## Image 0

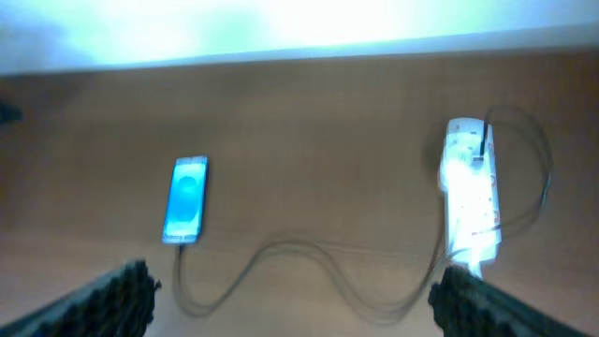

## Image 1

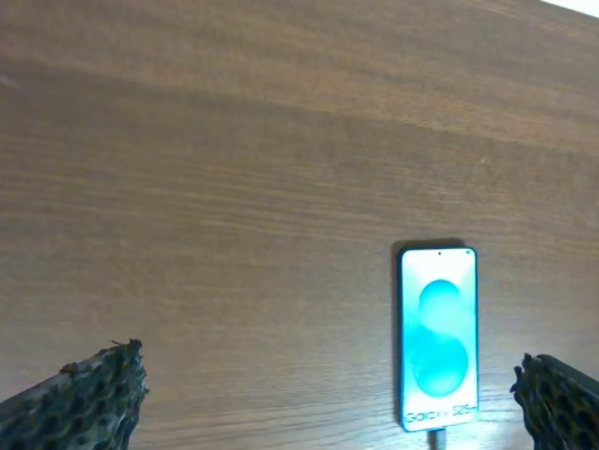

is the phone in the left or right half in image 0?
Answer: left
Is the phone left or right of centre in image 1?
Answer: right
